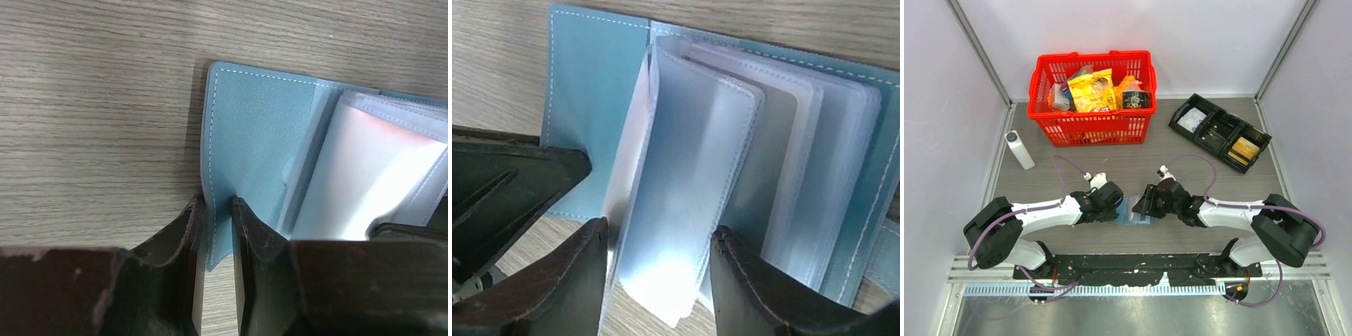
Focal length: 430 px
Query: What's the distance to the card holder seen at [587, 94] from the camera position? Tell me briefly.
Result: About 19.5 cm.
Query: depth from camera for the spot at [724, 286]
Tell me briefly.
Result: Depth: 11.1 cm.
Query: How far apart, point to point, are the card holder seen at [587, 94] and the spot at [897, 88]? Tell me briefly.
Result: 12.6 cm or so.
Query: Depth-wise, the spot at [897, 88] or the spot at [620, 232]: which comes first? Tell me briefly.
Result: Pretty sure it's the spot at [897, 88].
